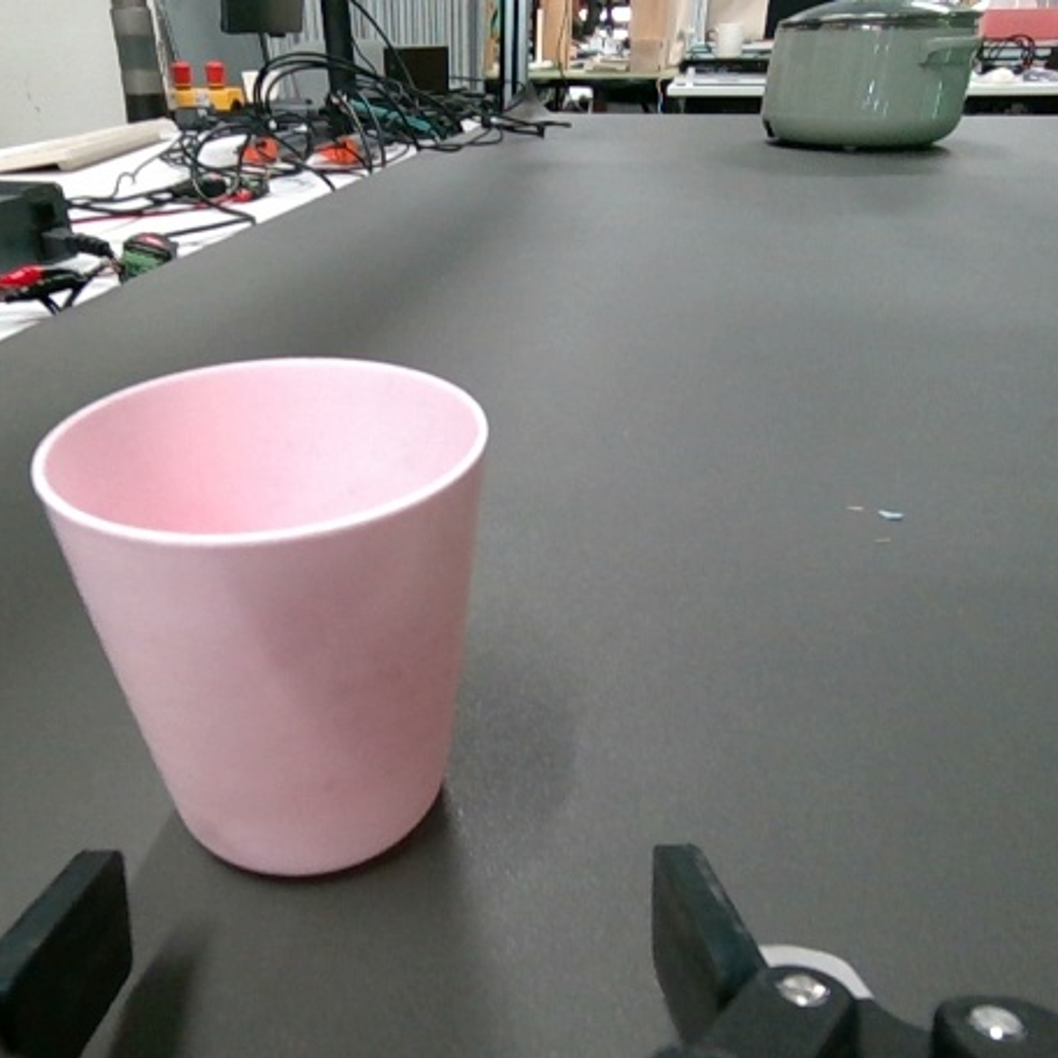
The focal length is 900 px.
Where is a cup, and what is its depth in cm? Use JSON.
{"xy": [273, 605], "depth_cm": 13.1}
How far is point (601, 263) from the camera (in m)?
0.607
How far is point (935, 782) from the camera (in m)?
0.192
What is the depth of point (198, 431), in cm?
18.2
